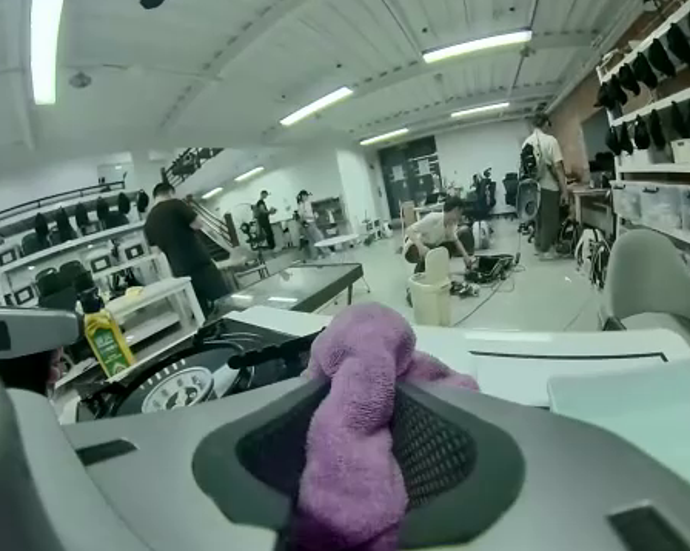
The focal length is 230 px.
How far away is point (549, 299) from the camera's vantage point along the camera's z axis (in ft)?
5.114

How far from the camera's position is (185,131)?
9.983ft

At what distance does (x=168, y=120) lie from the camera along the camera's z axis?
252.1 centimetres

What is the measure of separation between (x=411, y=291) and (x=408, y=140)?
4358 millimetres

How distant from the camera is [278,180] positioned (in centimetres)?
509.6

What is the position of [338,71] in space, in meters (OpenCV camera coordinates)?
(-0.145, -2.848, 2.578)

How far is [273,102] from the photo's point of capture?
10.164 feet

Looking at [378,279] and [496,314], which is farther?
[378,279]

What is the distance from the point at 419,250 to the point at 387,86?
2.704 metres

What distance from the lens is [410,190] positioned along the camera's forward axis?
4.837m

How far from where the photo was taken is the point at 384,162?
4.863m

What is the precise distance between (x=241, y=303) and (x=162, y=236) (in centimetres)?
118.2

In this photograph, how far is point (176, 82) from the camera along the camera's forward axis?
6.238ft

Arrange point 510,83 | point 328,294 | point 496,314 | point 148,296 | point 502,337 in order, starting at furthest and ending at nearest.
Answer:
point 510,83
point 496,314
point 148,296
point 328,294
point 502,337

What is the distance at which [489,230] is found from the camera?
10.527ft

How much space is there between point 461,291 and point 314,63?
3254 mm

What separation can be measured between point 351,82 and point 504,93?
315.6 centimetres

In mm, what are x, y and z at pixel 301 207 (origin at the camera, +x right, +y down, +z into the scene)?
(-951, -1457, 4801)

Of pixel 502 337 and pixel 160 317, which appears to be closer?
pixel 502 337

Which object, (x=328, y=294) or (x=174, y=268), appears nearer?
(x=328, y=294)

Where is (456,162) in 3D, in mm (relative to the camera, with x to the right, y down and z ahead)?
(2440, -2487, 4413)

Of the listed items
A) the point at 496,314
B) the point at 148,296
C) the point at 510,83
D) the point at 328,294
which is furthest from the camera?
the point at 510,83

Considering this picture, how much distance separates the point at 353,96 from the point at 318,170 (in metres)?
1.806
